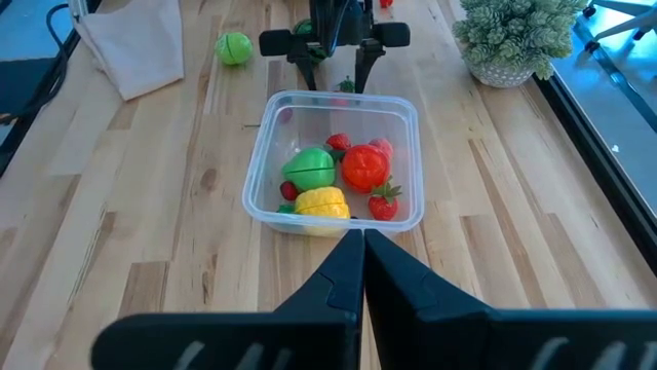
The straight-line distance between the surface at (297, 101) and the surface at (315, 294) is 0.35 metres.
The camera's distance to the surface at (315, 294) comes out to 0.06 metres.
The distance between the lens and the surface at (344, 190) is 0.39 metres.
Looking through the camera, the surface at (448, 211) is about 0.38 metres away.
